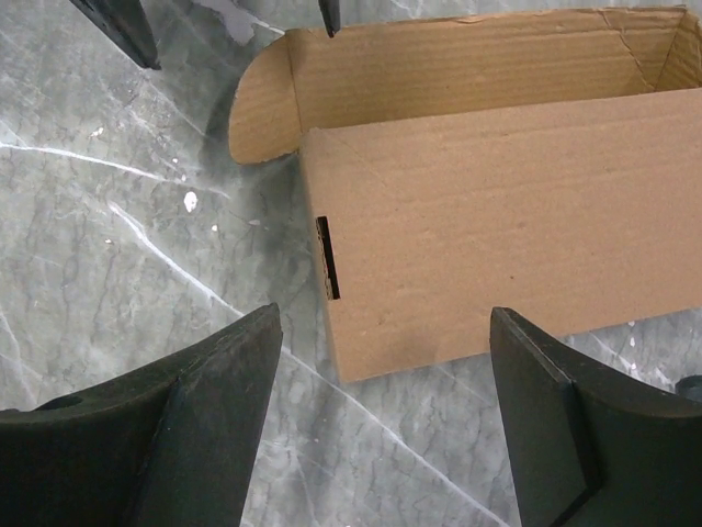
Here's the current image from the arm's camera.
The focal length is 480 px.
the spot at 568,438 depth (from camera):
76 millimeters
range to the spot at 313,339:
226 millimeters
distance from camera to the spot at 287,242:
222 millimeters
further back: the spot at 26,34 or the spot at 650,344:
The spot at 650,344
